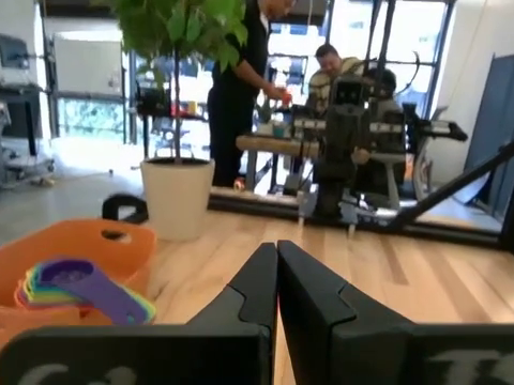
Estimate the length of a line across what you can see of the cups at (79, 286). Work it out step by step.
Actual size ≈ 13.0 cm
Endpoints: (26, 275), (150, 302)
Apparent size = sqrt((150 - 26)^2 + (302 - 275)^2) = 127 px
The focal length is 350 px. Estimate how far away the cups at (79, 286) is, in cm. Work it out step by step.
Distance from the camera = focal length * actual size / apparent size = 350 * 13.0 / 127 = 35.8 cm
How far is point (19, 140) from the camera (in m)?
4.630
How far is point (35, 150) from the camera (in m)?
4.747
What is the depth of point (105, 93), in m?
4.866
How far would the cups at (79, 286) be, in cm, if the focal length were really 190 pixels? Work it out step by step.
Distance from the camera = focal length * actual size / apparent size = 190 * 13.0 / 127 = 19.4 cm
